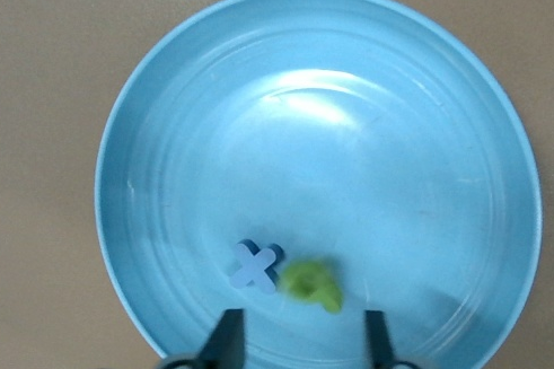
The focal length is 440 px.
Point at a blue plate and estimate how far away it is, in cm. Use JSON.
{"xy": [311, 120], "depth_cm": 20.3}
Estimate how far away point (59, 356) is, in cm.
25.6
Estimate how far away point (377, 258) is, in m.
0.209
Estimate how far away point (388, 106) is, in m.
0.194
